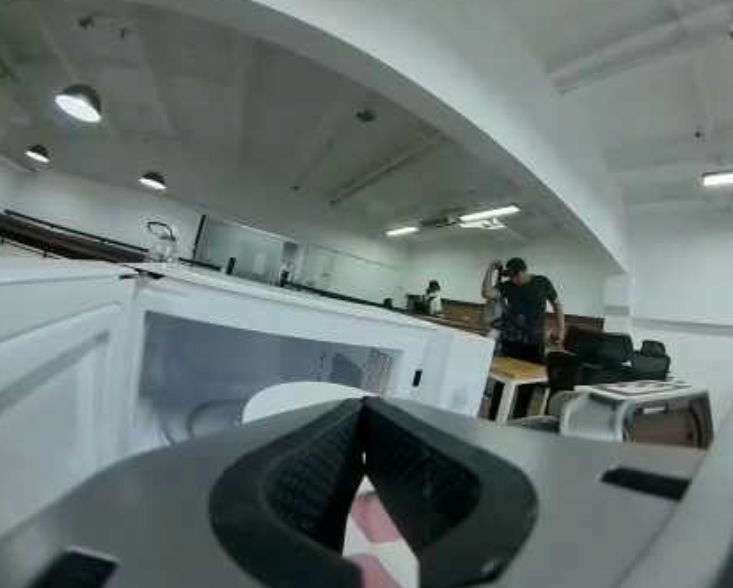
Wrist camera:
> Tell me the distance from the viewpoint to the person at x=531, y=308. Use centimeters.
220.2 centimeters.
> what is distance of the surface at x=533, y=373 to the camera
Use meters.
1.686 meters.
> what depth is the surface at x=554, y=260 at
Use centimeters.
431.2 centimeters.
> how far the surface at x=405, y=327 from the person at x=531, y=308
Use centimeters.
235.7 centimeters.
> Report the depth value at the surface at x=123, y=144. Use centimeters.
363.4 centimeters.
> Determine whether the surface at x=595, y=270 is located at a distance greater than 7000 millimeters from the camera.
No.
